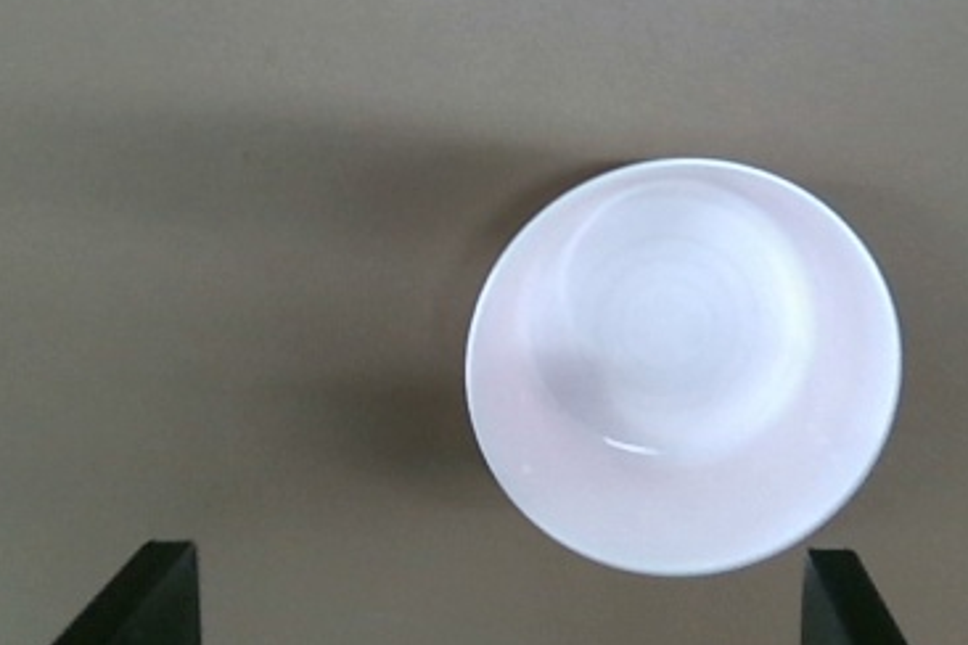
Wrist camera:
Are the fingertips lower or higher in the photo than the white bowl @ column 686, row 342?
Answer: lower
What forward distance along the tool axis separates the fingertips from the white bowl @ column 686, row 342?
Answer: 15.6 centimeters
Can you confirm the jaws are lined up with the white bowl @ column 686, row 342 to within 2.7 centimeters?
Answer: nope
